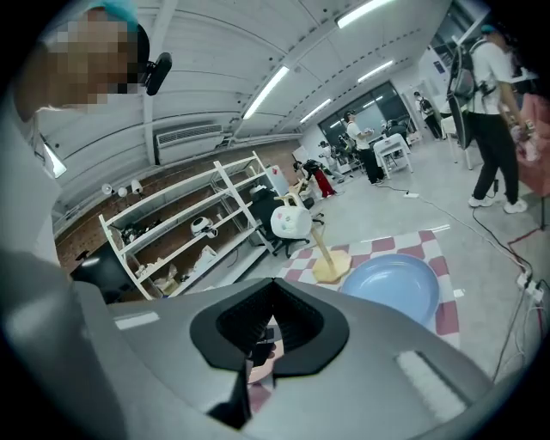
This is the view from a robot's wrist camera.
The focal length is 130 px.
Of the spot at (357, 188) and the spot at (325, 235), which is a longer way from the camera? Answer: The spot at (357, 188) sits farther back.
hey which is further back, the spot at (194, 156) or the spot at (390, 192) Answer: The spot at (194, 156) is more distant.
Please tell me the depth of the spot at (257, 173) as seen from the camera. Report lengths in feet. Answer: About 10.0 feet from the camera.
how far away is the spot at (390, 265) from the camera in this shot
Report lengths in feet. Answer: Approximately 0.9 feet.
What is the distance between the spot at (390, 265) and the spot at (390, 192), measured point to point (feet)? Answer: Somewhere around 7.5 feet.
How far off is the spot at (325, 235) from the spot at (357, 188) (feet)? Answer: Around 6.0 feet, point to point.
